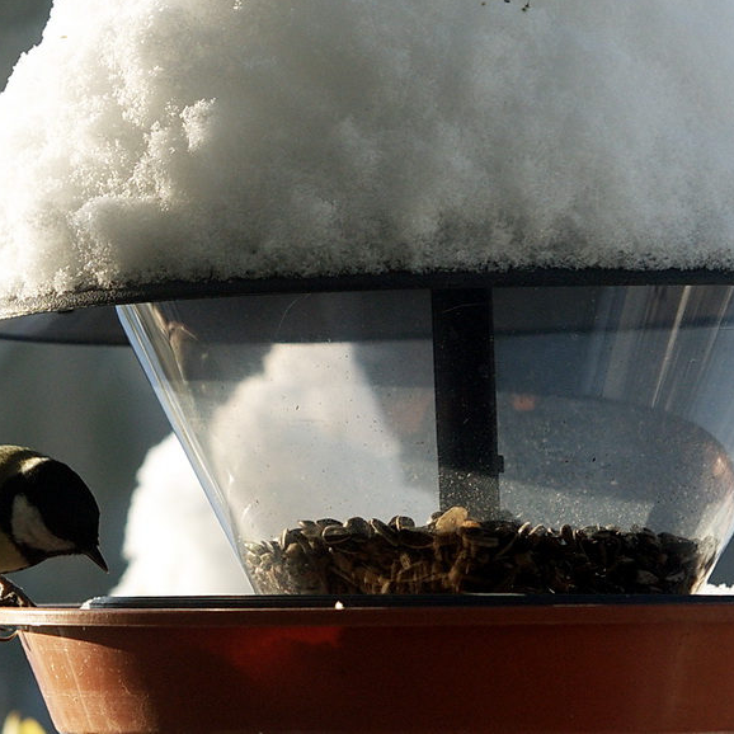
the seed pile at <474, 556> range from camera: 0.83 m
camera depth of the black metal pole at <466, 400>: 0.83 m
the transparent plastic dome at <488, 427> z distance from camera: 0.83 m
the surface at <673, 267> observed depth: 0.74 m
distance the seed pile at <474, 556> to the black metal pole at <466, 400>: 0.06 m
